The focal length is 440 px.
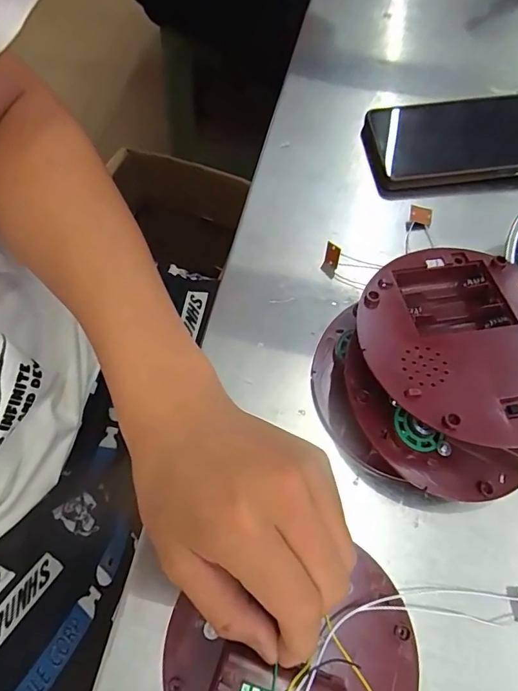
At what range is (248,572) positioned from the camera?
0.170 meters

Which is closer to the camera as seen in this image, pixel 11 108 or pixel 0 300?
pixel 11 108

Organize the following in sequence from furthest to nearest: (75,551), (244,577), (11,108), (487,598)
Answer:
1. (75,551)
2. (11,108)
3. (487,598)
4. (244,577)

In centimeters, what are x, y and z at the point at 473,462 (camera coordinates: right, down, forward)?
(11.3, 6.2, 22.9)

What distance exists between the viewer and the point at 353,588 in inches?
8.84

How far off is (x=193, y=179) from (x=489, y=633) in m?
0.853

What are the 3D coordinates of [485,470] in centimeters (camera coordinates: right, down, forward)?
(11.9, 6.5, 22.8)

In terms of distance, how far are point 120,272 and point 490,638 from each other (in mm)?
277

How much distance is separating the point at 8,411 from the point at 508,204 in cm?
40.2

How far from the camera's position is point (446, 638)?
0.724 ft

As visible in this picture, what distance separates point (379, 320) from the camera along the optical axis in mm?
239

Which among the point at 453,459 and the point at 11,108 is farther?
the point at 11,108

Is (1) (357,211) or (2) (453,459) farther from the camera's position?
(1) (357,211)

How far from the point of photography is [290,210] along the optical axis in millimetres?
333

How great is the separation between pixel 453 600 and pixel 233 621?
4.76 inches

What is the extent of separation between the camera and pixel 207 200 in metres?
0.917

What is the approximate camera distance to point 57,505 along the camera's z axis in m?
0.403

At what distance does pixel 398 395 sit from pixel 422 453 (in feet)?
0.125

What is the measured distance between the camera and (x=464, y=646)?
21.9cm

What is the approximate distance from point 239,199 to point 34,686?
2.552 ft

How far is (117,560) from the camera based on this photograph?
1.292 ft

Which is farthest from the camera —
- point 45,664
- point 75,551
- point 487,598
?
point 75,551

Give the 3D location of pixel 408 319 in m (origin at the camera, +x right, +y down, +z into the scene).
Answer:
(0.081, -0.014, 0.239)
